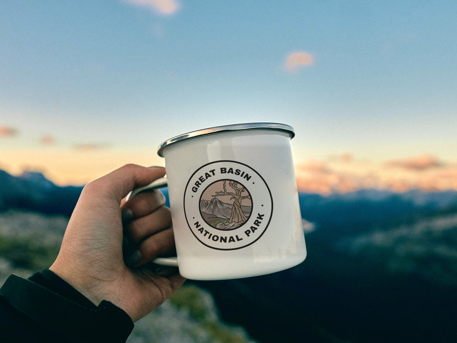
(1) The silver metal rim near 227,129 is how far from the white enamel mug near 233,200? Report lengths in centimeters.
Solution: about 4 centimeters
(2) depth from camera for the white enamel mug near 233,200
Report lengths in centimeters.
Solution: about 19 centimeters
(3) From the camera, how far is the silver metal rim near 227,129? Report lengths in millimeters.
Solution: about 186 millimeters
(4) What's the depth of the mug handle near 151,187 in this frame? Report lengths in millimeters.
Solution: about 246 millimeters
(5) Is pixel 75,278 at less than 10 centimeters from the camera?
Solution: no
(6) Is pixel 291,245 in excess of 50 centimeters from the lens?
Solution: no
